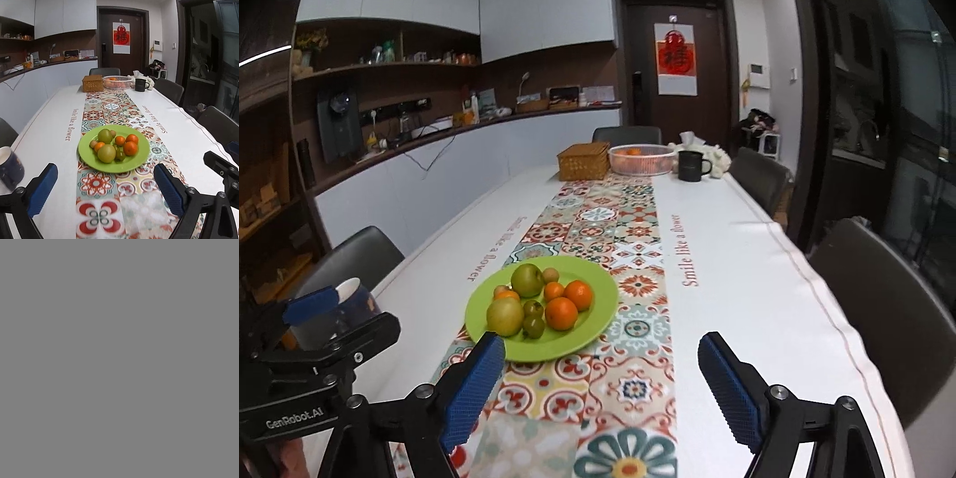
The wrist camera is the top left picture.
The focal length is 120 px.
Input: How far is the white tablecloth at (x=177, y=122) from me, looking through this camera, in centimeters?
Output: 56.9 cm
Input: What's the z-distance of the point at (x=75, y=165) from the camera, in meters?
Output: 0.317 m
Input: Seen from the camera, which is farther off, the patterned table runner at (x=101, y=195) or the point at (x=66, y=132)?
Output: the point at (x=66, y=132)
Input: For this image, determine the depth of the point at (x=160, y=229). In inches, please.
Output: 6.7 in
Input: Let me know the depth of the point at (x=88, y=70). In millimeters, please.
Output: 1818 mm
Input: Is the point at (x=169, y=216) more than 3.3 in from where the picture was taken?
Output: yes
